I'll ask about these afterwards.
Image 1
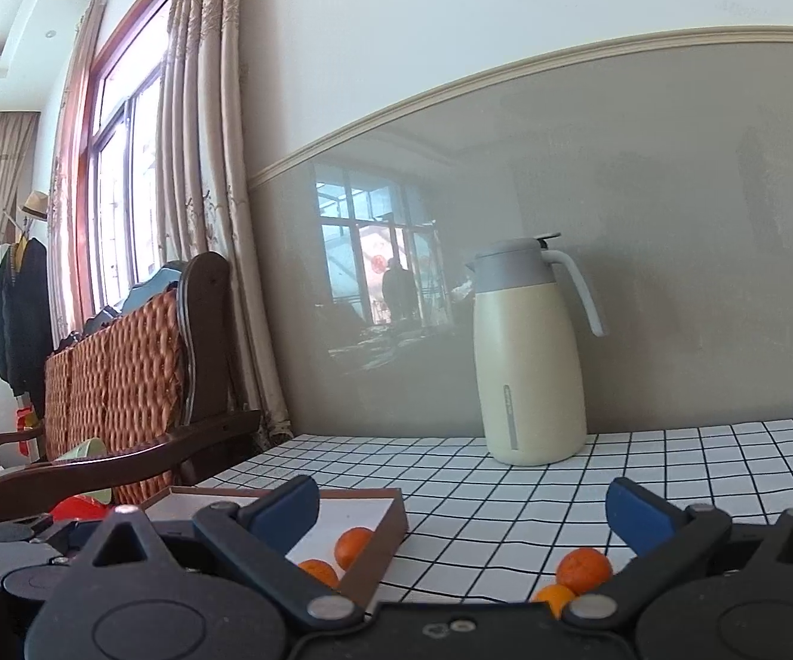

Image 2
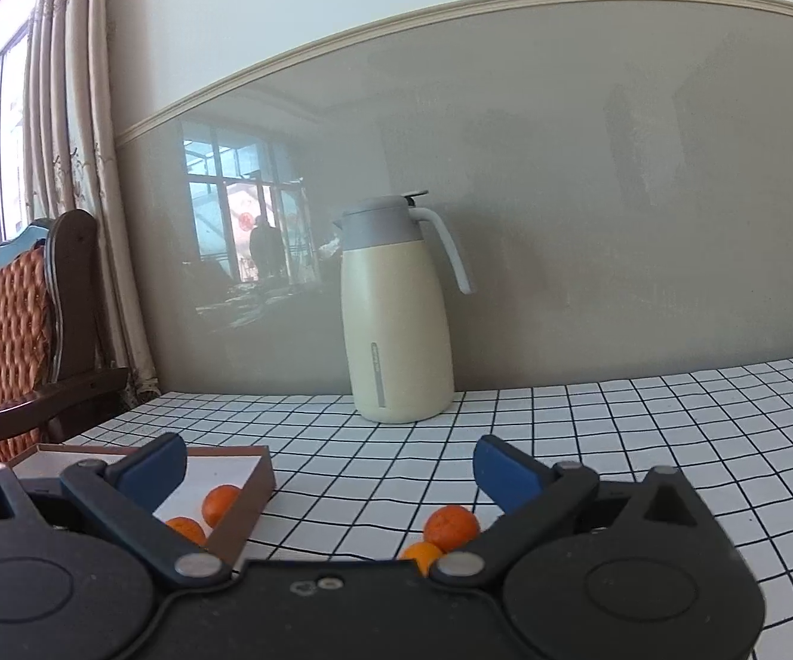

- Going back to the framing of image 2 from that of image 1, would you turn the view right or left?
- Right.
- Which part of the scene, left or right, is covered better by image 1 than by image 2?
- Left.
